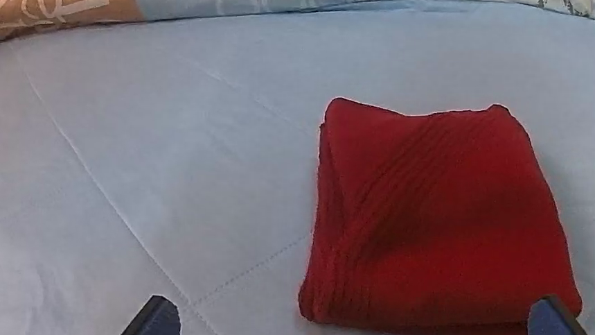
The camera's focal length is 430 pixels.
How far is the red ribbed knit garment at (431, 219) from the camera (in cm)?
36.0
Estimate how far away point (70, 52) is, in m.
0.75
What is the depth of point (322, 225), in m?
0.36
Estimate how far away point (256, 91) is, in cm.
59.0
